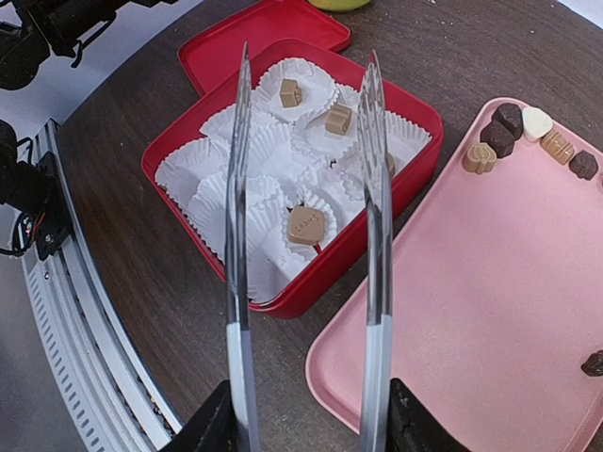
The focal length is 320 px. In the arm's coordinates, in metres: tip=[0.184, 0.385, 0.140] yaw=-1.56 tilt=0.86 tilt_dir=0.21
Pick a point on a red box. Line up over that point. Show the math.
Red box: at (330, 266)
Where the gripper would land: (351, 375)
Offset right in the picture: about -0.006 m
Offset up in the picture: about 0.070 m
Picture right, in the arm's axes = (cos(yaw), sin(yaw)) = (cos(-1.56), sin(-1.56)) = (0.011, -1.000)
Picture up, in the arm's axes = (-sin(yaw), cos(yaw)) = (1.000, 0.011)
Move = offset right * picture right + offset up * picture up = -0.006 * (0.011, -1.000) + 0.070 * (1.000, 0.011) = (0.070, 0.007) m
Goal = tip + move = (0.184, 0.385) + (0.070, 0.007) = (0.254, 0.392) m
Distance to move = sqrt(0.070^2 + 0.007^2) = 0.070 m
Lined up before moving (within 0.02 m)? 0.070 >= 0.02, so no
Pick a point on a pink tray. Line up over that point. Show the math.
Pink tray: at (499, 251)
Where the gripper would land: (351, 375)
Offset right in the picture: about 0.119 m
Offset up in the picture: about 0.078 m
Picture right, in the arm's axes = (cos(yaw), sin(yaw)) = (cos(-1.56), sin(-1.56)) = (0.011, -1.000)
Picture up, in the arm's axes = (-sin(yaw), cos(yaw)) = (1.000, 0.011)
Move = offset right * picture right + offset up * picture up = 0.119 * (0.011, -1.000) + 0.078 * (1.000, 0.011) = (0.079, -0.118) m
Goal = tip + move = (0.184, 0.385) + (0.079, -0.118) = (0.263, 0.267) m
Distance to move = sqrt(0.079^2 + (-0.118)^2) = 0.142 m
Lined up before moving (within 0.02 m)? 0.142 >= 0.02, so no
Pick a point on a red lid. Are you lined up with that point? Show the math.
Red lid: at (210, 56)
Where the gripper would land: (351, 375)
Offset right in the picture: about -0.154 m
Offset up in the picture: about 0.368 m
Picture right, in the arm's axes = (cos(yaw), sin(yaw)) = (cos(-1.56), sin(-1.56)) = (0.011, -1.000)
Picture up, in the arm's axes = (-sin(yaw), cos(yaw)) = (1.000, 0.011)
Move = offset right * picture right + offset up * picture up = -0.154 * (0.011, -1.000) + 0.368 * (1.000, 0.011) = (0.366, 0.158) m
Goal = tip + move = (0.184, 0.385) + (0.366, 0.158) = (0.550, 0.543) m
Distance to move = sqrt(0.366^2 + 0.158^2) = 0.399 m
Lined up (within 0.02 m)? 0.399 >= 0.02, so no
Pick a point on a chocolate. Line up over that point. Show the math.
Chocolate: at (495, 134)
Where the gripper would land: (351, 375)
Offset right in the picture: about 0.137 m
Offset up in the picture: about 0.172 m
Picture right, in the arm's axes = (cos(yaw), sin(yaw)) = (cos(-1.56), sin(-1.56)) = (0.011, -1.000)
Picture up, in the arm's axes = (-sin(yaw), cos(yaw)) = (1.000, 0.011)
Move = offset right * picture right + offset up * picture up = 0.137 * (0.011, -1.000) + 0.172 * (1.000, 0.011) = (0.174, -0.135) m
Goal = tip + move = (0.184, 0.385) + (0.174, -0.135) = (0.358, 0.250) m
Distance to move = sqrt(0.174^2 + (-0.135)^2) = 0.220 m
Lined up before moving (within 0.02 m)? 0.220 >= 0.02, so no
